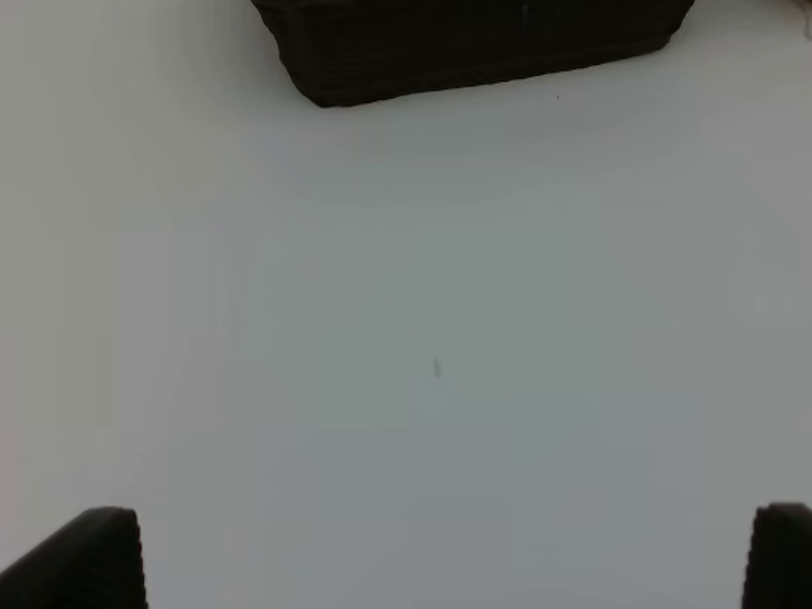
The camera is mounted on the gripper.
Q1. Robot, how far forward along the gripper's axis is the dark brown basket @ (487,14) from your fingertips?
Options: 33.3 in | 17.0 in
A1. 17.0 in

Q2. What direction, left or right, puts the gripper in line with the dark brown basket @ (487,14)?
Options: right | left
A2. right

